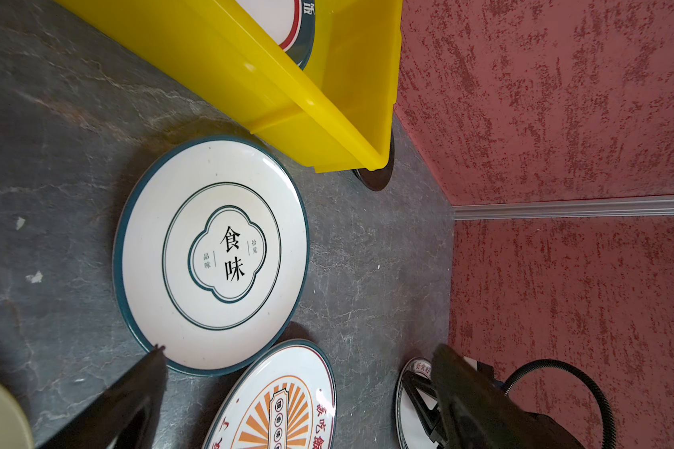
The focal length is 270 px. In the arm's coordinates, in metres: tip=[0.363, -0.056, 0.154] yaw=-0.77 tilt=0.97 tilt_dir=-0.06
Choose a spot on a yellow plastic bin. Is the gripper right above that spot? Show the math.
Yellow plastic bin: at (209, 53)
Where the gripper would land: (150, 302)
Gap right in the image ~ 0.008 m
Gap up in the image ~ 0.147 m
Image right, in the arm's axes = (cos(yaw), sin(yaw)) = (cos(-0.77), sin(-0.77)) = (0.718, -0.696)
Image up, in the arm's axes = (-sin(yaw), cos(yaw)) = (0.696, 0.718)
Move = gap right * image right + gap up * image up = 0.008 * (0.718, -0.696) + 0.147 * (0.696, 0.718) = (0.108, 0.100) m
New position = tip + move = (0.363, -0.056) + (0.108, 0.100) = (0.471, 0.044) m
Distance to move = sqrt(0.108**2 + 0.100**2) = 0.147 m
Lined up (within 0.02 m)? 0.147 >= 0.02, so no
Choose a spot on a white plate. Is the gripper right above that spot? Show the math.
White plate: at (209, 255)
Where the gripper would land: (150, 302)
Gap right in the image ~ 0.046 m
Gap up in the image ~ 0.026 m
Image right, in the arm's axes = (cos(yaw), sin(yaw)) = (cos(-0.77), sin(-0.77)) = (0.718, -0.696)
Image up, in the arm's axes = (-sin(yaw), cos(yaw)) = (0.696, 0.718)
Move = gap right * image right + gap up * image up = 0.046 * (0.718, -0.696) + 0.026 * (0.696, 0.718) = (0.051, -0.013) m
New position = tip + move = (0.363, -0.056) + (0.051, -0.013) = (0.414, -0.069) m
Distance to move = sqrt(0.051**2 + (-0.013)**2) = 0.053 m
Lined up (within 0.02 m)? 0.053 >= 0.02, so no
